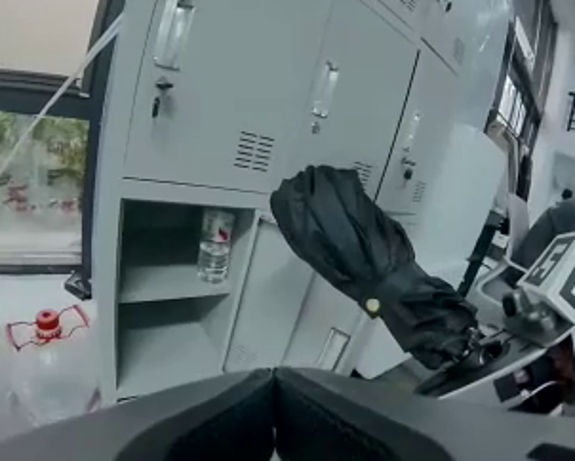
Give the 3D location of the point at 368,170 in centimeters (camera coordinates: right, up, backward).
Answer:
(20.0, 14.7, -69.1)

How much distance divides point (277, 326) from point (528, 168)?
2.954m

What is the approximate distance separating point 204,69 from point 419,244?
0.897 metres

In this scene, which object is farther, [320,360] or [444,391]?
[320,360]

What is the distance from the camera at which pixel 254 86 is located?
1.467ft

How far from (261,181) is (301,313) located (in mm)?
262

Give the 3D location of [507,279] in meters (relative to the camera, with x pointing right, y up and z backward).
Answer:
(1.185, -0.256, -1.347)

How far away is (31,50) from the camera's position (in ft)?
2.174

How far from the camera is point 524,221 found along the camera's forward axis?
1435 millimetres

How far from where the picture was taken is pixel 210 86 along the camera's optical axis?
1.333 feet

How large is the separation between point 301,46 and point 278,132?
0.161 metres

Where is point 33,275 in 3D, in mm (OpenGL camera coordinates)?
(-1025, -181, -908)

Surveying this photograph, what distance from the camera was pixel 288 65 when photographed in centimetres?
46.6

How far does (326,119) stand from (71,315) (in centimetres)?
88.5

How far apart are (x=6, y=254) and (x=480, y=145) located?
1875mm

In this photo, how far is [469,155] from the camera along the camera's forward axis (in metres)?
0.879

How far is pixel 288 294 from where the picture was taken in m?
0.545

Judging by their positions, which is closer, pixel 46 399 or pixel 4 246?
pixel 46 399

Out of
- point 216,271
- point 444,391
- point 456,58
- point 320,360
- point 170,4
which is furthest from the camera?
point 456,58

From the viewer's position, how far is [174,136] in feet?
1.329

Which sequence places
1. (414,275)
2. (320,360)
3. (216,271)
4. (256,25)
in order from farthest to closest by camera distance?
(216,271)
(320,360)
(256,25)
(414,275)

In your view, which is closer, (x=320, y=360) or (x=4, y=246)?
(x=320, y=360)

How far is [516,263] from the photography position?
128.4cm
